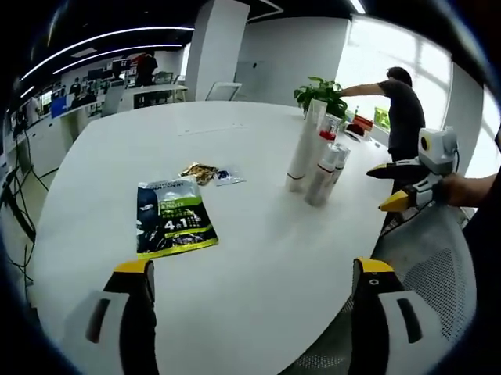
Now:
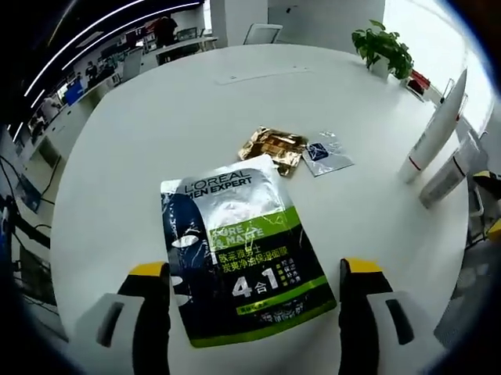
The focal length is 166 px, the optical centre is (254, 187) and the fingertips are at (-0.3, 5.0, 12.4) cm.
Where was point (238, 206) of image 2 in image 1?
[175, 194]
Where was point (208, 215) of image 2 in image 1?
[160, 196]
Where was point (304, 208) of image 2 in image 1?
[207, 198]
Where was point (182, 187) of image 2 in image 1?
[149, 185]
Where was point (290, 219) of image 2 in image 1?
[198, 201]
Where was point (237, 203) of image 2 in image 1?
[175, 193]
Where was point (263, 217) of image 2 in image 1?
[185, 198]
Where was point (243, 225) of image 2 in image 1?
[175, 201]
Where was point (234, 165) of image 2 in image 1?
[176, 179]
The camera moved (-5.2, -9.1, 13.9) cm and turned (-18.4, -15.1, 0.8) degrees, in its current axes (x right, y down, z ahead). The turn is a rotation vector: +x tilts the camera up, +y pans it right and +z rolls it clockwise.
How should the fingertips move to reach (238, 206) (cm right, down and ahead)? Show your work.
Same point in image 1: (175, 194)
Lens distortion: small
Without the rotation = (175, 194) rotated by (18.4, 15.1, -0.8) degrees = (222, 142)
Parallax in y = 142 - 206 = -64 px
Pixels from centre = 142 - 187 = -45 px
Depth = (focal length * move down - pixels from centre * move ahead) / parallax = (166 * (-9.1) - (-45) * 13.9) / (-64) = (-1510.6 - (-625.5)) / (-64) = -885.1 / (-64) = 13.8 cm
Right of the camera = (x - centre x) * depth / focal length = (238 - 254) * 13.8 / 166 = -1.3 cm
Down from the camera = (y - centre y) * depth / focal length = (206 - 187) * 13.8 / 166 = 1.6 cm
Offset = (right, down, depth) - fingertips = (-1.3, 1.6, 13.8) - (-0.3, 5.0, 12.4) = (-1.0, -3.4, 1.4) cm
If I closed now, would that point be between the fingertips? no
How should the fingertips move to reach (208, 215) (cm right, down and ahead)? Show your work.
Same point in image 1: (160, 196)
Lens distortion: noticeable, but triangulation still works here
Without the rotation = (160, 196) rotated by (18.4, 15.1, -0.8) degrees = (209, 144)
Parallax in y = 144 - 215 = -71 px
Pixels from centre = 144 - 187 = -43 px
Depth = (focal length * move down - pixels from centre * move ahead) / parallax = (166 * (-9.1) - (-43) * 13.9) / (-71) = (-1510.6 - (-597.7)) / (-71) = -912.9 / (-71) = 12.9 cm
Right of the camera: about -3.7 cm
Down from the camera: about 2.3 cm
Offset = (right, down, depth) - fingertips = (-3.7, 2.3, 12.9) - (-0.3, 5.0, 12.4) = (-3.4, -2.7, 0.5) cm
If I closed now, would that point be between the fingertips? no
